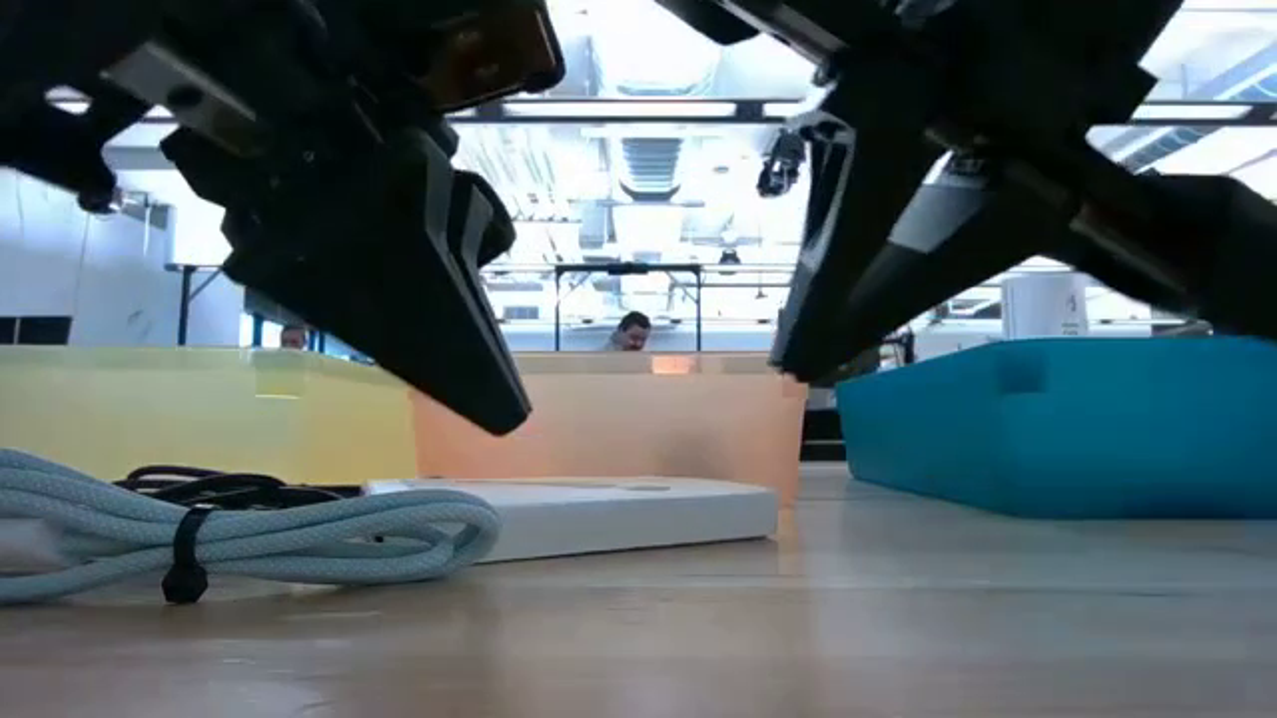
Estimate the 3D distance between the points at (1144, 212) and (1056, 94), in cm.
3.7
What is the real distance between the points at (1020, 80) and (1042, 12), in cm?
3.4
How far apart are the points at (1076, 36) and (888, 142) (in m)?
0.043
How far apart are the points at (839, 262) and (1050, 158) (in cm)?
6.2
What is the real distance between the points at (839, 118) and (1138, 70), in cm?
6.3
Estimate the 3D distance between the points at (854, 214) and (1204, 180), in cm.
8.5
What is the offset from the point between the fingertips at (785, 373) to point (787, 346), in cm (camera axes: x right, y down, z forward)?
-0.2, -0.8, -1.2
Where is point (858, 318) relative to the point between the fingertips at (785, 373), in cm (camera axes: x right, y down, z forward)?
1.5, -1.5, -2.1
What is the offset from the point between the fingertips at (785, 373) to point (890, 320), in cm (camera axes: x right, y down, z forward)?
2.3, -1.5, -2.3
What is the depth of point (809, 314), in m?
0.175
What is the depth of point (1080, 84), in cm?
14.3
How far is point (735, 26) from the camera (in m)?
0.189
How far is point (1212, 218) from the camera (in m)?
0.150
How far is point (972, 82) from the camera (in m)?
0.152
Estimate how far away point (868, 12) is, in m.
0.159
